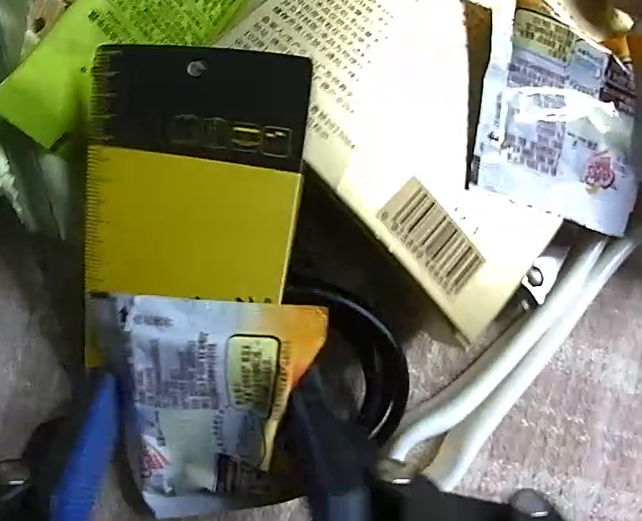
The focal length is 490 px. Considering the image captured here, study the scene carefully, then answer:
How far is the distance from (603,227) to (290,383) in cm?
9.5

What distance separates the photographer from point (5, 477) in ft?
0.21

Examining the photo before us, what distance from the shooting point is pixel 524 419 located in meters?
0.13

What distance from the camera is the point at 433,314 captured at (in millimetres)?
111

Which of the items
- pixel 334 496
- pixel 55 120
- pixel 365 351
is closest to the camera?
pixel 334 496

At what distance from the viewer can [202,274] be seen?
0.10 m

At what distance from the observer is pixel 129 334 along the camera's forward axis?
0.329 ft

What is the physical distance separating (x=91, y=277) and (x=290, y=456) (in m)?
0.06

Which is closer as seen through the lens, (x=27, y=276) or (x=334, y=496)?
(x=334, y=496)

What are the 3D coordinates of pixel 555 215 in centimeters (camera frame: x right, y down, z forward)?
(6.1, -1.1, 11.5)

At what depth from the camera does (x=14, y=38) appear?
0.308 ft

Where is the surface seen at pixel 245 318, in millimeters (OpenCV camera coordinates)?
(-16, 12, 101)

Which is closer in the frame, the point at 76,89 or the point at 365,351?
the point at 76,89

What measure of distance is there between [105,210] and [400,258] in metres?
0.06

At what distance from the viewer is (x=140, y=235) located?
9.6 cm

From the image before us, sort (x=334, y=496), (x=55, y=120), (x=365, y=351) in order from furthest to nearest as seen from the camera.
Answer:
(x=365, y=351), (x=55, y=120), (x=334, y=496)

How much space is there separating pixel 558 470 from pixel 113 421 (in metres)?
0.13

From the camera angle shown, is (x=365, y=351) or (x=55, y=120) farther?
(x=365, y=351)

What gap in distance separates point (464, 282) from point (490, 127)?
0.04m

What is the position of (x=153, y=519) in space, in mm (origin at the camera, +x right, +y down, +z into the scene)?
(-45, 78, 124)

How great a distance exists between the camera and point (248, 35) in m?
0.10

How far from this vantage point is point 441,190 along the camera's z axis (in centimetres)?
10.7

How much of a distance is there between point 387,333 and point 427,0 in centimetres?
8.3
